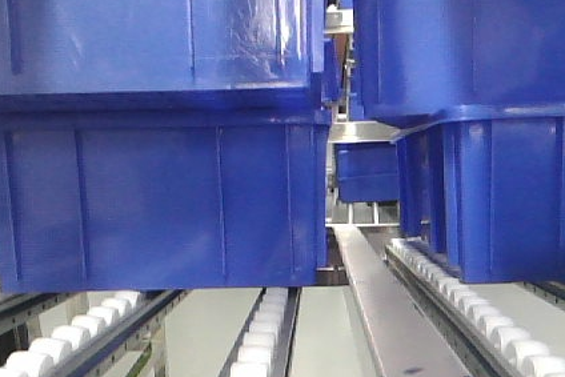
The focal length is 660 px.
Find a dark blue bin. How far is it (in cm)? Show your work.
Location: (111, 200)
Edges: (145, 113), (147, 288)
Size in the image = √((147 - 145)² + (288 - 113)²) = 175 px
True size ≈ 16.9 cm
Distance = focal length · true size / size in the image = 660 · 16.9 / 175 = 63.7 cm
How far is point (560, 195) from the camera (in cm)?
62.7
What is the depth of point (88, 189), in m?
0.632
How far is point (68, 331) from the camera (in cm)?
51.4
